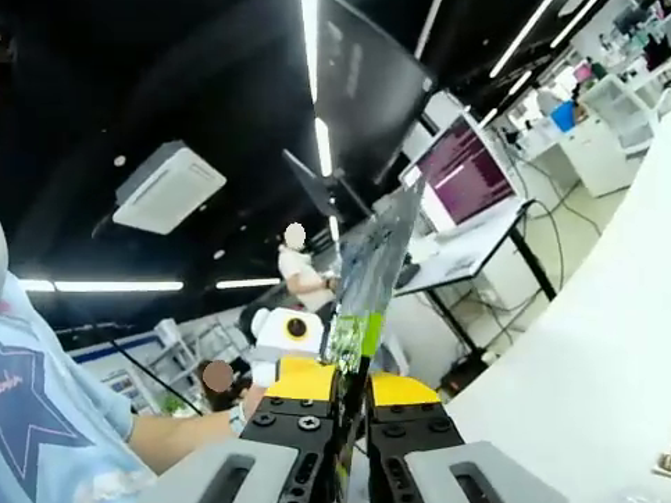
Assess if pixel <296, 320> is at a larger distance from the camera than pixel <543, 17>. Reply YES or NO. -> NO.
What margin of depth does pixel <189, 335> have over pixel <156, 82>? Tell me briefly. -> Roughly 3.18 m.
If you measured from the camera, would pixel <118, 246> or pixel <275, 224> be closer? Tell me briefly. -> Pixel <118, 246> is nearer.
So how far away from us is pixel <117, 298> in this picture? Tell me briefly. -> 3.57 m from the camera.
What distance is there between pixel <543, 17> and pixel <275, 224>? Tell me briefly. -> That's roughly 5.66 m.
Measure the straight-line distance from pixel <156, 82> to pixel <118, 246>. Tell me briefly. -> About 2.10 m.
